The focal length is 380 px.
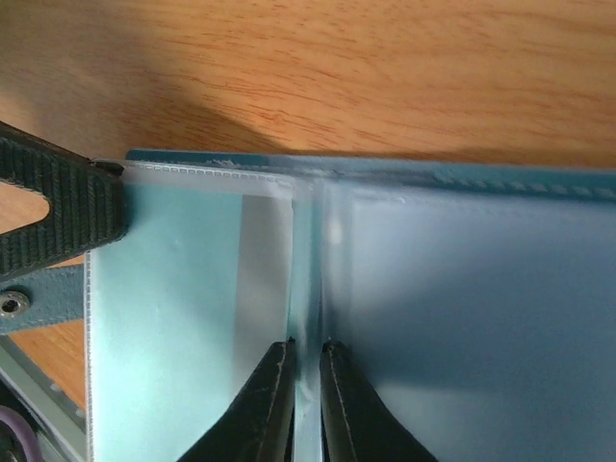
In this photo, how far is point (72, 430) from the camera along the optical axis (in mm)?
228

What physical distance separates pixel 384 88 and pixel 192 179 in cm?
5.2

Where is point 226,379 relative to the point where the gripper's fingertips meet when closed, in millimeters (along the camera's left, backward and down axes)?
(22, -8, 8)

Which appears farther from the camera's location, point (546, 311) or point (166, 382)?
point (166, 382)

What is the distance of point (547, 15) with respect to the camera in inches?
2.44

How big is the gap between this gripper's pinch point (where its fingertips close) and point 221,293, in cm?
2.8

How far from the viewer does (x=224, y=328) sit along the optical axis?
10.0 centimetres

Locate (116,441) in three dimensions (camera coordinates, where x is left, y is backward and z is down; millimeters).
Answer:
(68, -136, 77)

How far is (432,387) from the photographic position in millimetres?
75

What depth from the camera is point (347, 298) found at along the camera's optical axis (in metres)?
0.08

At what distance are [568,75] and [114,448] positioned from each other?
17.5 centimetres

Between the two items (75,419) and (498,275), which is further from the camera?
(75,419)

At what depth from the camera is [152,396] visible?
0.12m

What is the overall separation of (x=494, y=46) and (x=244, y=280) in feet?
0.24

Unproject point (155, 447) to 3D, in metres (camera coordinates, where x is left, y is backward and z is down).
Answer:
(0.050, -0.124, 0.073)

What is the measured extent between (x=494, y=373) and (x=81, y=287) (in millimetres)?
133

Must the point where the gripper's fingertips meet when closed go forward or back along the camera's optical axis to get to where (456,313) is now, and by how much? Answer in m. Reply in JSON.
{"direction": "back", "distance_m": 0.024}

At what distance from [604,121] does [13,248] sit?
123 millimetres

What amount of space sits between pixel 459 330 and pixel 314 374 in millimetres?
36

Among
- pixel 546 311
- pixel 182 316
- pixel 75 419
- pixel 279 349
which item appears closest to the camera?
pixel 546 311

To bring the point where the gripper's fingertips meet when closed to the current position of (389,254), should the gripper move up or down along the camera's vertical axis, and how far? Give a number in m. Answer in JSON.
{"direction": "up", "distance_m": 0.029}

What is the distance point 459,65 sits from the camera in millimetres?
70

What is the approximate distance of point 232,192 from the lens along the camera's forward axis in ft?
0.30

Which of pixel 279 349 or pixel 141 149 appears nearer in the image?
pixel 279 349

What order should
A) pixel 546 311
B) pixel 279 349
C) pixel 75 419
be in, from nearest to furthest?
pixel 546 311 < pixel 279 349 < pixel 75 419

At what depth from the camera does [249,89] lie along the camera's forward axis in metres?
0.10

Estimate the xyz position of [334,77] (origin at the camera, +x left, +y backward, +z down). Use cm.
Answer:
(-0.7, -8.4, -3.4)
